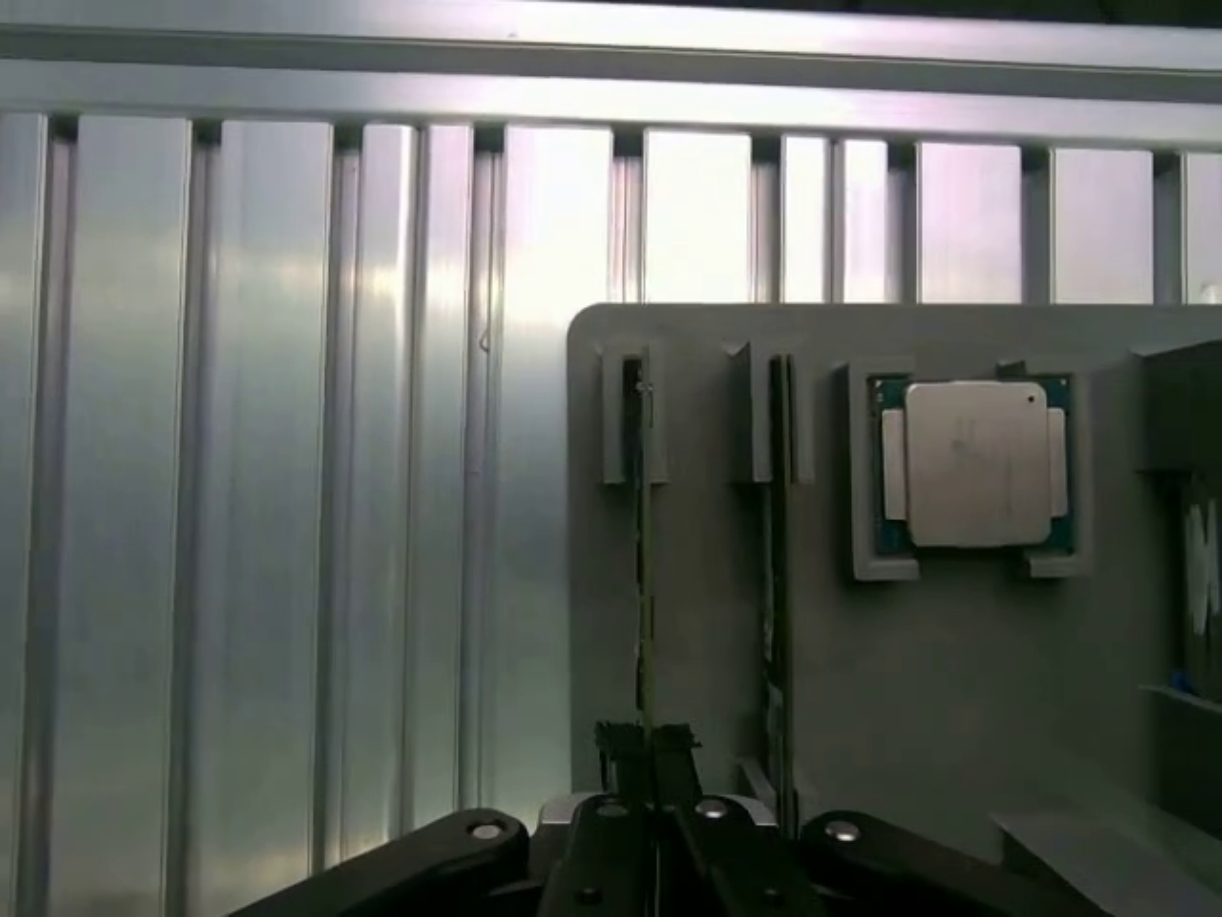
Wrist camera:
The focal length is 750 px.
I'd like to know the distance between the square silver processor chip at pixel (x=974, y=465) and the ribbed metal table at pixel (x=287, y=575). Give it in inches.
~7.3 inches
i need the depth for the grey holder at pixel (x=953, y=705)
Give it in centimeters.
~20.4 centimeters
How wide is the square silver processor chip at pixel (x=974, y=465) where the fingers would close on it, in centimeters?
~3.7 centimeters
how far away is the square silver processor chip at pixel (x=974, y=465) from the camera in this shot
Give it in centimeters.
~19.3 centimeters
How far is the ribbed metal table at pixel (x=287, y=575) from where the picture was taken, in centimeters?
~20.7 centimeters
